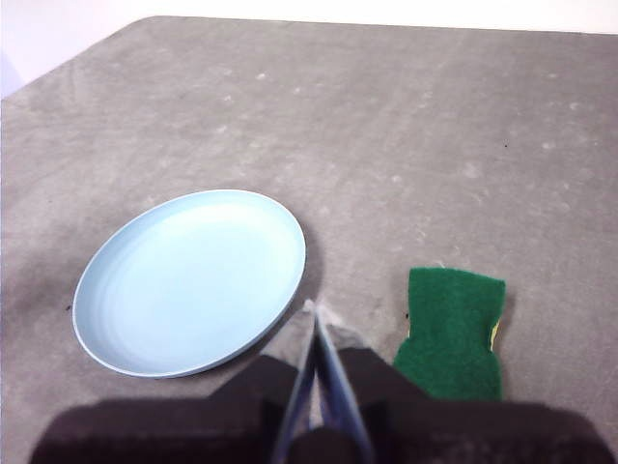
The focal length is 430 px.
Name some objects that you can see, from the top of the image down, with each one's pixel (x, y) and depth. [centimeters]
1. light blue plate: [191, 282], 39.0 cm
2. green sponge: [455, 314], 29.6 cm

